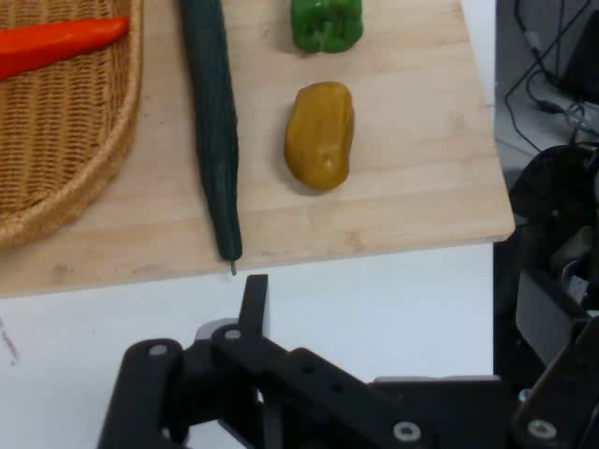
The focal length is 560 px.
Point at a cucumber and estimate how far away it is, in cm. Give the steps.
Pixel: (213, 122)
Edges: (194, 138), (237, 133)
Span in the image = sqrt((237 - 194)^2 + (138 - 133)^2) = 43 px
Real span: about 3.6 cm
Distance = focal length * real span / span in the image = 560 * 3.6 / 43 = 46.9 cm
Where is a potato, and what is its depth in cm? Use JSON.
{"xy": [321, 133], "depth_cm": 45.3}
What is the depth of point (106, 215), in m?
0.471
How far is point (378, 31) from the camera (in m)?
0.534
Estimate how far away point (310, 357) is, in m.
0.120
